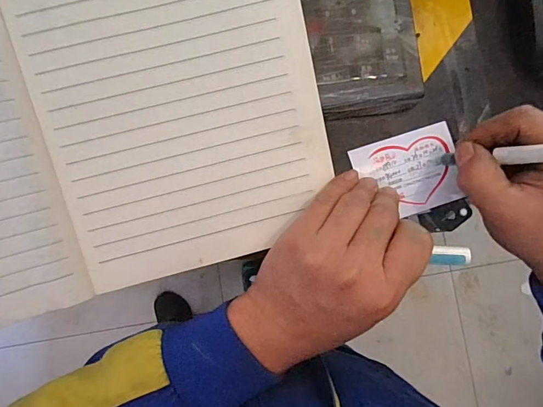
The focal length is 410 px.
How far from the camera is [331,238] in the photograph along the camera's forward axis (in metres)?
0.24

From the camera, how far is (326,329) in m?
0.24

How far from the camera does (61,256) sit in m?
0.26

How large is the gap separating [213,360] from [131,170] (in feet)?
0.44

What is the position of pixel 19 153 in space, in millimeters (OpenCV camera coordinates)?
(-150, -30, 245)

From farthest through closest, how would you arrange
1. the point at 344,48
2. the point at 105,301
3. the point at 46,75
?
the point at 105,301 > the point at 344,48 > the point at 46,75

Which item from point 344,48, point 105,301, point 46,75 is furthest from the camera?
point 105,301

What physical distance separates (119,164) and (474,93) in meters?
0.26

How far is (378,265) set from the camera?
0.23 m

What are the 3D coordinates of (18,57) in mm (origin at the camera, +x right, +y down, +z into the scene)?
(-147, -85, 240)

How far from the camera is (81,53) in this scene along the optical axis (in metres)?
0.25

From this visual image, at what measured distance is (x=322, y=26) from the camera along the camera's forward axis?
10.98 inches

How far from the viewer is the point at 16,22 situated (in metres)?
0.24

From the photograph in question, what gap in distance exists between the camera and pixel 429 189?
0.30 metres

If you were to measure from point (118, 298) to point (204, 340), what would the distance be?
1244 mm

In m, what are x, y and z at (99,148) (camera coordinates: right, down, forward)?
(-0.109, -0.035, 0.262)

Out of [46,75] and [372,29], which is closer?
[46,75]

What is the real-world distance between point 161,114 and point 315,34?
116 mm

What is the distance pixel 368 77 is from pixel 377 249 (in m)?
0.12

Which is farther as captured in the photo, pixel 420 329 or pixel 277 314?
pixel 420 329

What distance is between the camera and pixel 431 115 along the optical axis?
1.003 feet

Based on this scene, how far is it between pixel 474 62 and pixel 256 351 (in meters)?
0.26
